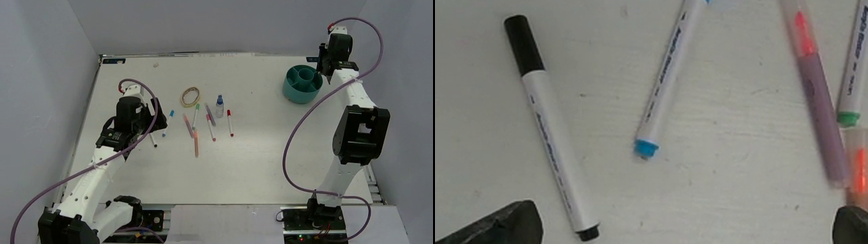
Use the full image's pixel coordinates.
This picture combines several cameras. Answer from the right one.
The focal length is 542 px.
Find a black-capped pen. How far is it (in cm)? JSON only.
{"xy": [551, 127], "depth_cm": 28.3}
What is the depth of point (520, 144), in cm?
28.5
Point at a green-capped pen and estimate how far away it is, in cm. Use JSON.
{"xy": [864, 26], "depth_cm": 32.3}
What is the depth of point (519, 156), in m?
0.285
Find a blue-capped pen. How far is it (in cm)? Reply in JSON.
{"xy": [674, 54], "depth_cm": 29.7}
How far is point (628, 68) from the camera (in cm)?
29.9
